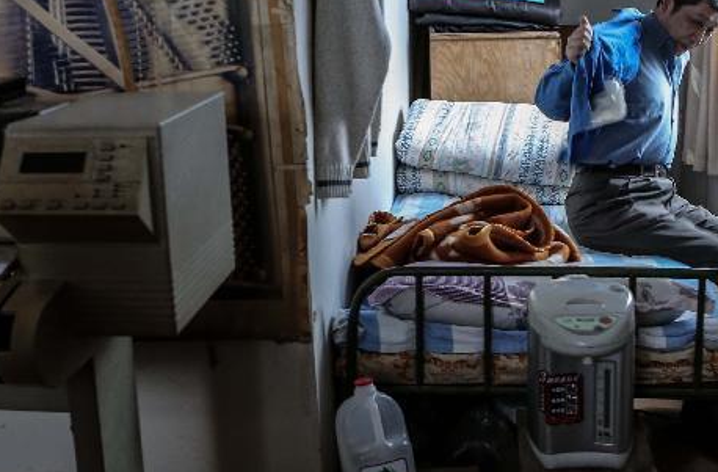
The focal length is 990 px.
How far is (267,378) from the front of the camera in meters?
2.29

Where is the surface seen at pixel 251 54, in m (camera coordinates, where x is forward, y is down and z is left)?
(2.06, -0.38, 0.22)

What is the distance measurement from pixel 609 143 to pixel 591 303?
4.27 feet

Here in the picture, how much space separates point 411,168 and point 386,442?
1972 millimetres

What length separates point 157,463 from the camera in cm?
241

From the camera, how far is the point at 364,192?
330 cm

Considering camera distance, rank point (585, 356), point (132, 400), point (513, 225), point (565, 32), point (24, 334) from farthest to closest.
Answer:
point (565, 32), point (513, 225), point (585, 356), point (132, 400), point (24, 334)

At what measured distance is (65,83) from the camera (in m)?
2.14

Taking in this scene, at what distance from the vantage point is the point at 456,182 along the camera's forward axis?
4.02 metres

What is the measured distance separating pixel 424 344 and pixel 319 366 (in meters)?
0.32

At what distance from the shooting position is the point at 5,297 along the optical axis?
1626mm

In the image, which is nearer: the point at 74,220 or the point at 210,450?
the point at 74,220

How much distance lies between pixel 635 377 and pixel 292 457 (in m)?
0.87

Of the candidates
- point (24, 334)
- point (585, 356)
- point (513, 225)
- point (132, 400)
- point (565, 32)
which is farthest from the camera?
point (565, 32)

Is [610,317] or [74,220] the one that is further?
[610,317]

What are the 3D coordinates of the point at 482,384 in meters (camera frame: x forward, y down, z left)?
(2.53, 0.38, -0.31)

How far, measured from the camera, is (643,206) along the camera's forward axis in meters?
3.39

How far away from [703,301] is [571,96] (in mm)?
1230

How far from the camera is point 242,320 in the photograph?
2233mm

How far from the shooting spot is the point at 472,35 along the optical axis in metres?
4.86

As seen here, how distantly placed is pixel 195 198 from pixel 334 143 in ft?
2.07

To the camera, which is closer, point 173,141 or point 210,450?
point 173,141

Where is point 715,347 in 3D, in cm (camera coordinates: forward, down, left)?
(245, 28, -89)
